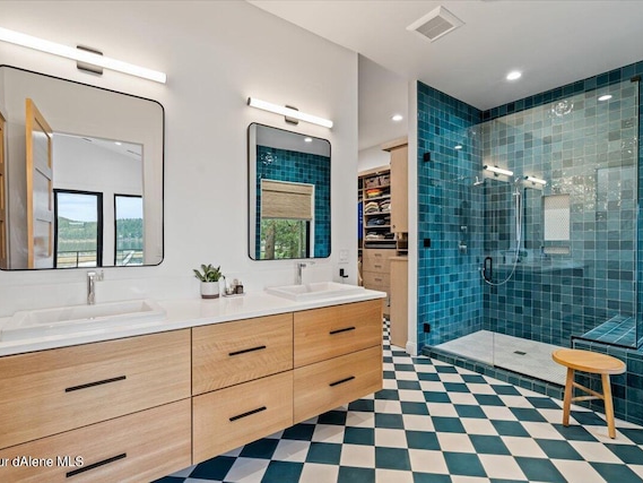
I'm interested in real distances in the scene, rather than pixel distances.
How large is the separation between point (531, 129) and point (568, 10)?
4.33 ft

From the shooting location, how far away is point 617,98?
273 cm

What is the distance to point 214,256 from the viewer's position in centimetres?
211

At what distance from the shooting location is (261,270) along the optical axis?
7.60 ft

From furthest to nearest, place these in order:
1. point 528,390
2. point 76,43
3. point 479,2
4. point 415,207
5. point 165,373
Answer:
point 415,207 > point 528,390 > point 479,2 > point 76,43 > point 165,373

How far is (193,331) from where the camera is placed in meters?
1.48

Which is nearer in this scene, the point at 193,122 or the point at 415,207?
the point at 193,122

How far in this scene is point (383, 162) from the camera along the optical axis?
589 centimetres

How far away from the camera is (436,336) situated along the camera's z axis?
3.37 meters

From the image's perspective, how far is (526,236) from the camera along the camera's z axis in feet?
11.1

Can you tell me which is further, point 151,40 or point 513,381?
point 513,381

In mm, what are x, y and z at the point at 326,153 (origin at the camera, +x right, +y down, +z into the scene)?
(42, -715, 2629)

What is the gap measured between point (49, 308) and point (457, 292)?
136 inches

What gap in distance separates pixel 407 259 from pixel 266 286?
1.68m

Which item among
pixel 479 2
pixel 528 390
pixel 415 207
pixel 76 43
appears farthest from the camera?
pixel 415 207

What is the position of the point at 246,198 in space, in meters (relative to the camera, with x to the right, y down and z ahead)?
(-0.51, -0.30, 2.25)

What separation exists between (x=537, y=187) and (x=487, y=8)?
1898 mm

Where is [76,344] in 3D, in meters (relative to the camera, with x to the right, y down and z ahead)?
(-0.90, 0.38, 1.22)

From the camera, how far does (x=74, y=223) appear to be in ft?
5.55

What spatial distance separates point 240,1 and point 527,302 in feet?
12.7

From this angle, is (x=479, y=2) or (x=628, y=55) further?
(x=628, y=55)

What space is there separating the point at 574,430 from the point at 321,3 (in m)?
3.21

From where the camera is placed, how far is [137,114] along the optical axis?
6.11ft
